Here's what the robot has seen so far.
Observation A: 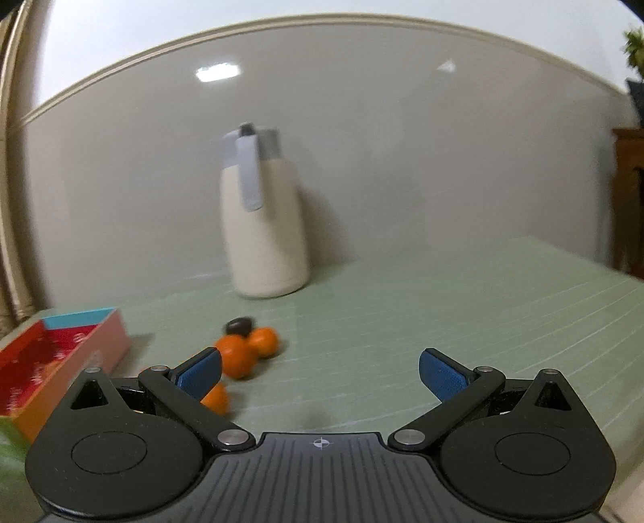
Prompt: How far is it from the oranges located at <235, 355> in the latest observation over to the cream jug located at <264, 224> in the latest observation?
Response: approx 22.1 cm

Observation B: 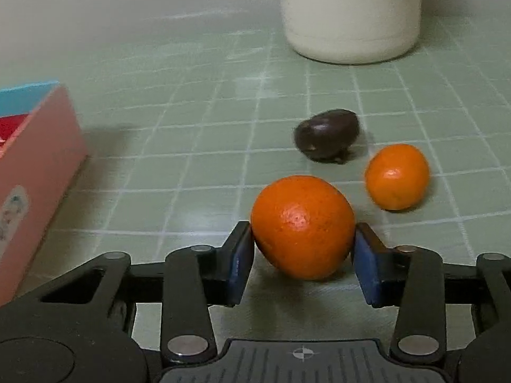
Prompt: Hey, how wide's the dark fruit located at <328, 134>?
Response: Something like 3.6 cm.

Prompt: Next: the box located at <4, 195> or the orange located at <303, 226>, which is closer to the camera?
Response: The orange is closer to the camera.

